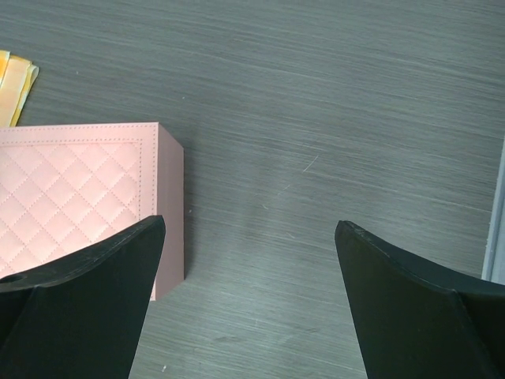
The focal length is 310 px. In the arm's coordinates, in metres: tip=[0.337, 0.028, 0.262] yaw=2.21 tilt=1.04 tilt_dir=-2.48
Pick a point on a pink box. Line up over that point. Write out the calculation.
Pink box: at (77, 183)
Going straight down, the gripper lands at: (256, 235)
Gap right in the image ~ -0.172 m
Gap up in the image ~ 0.045 m
Image right, in the arm's axes = (cos(yaw), sin(yaw)) = (cos(2.21), sin(2.21)) = (-0.597, 0.803)
Image up, in the arm's axes = (-sin(yaw), cos(yaw)) = (-0.803, -0.597)
Move = gap right * image right + gap up * image up = -0.172 * (-0.597, 0.803) + 0.045 * (-0.803, -0.597) = (0.067, -0.165) m
Goal = tip + move = (0.337, 0.028) + (0.067, -0.165) = (0.404, -0.137) m
Length of the move = sqrt(0.067**2 + (-0.165)**2) = 0.178 m
Lined up to begin with (within 0.02 m)? 0.178 >= 0.02, so no
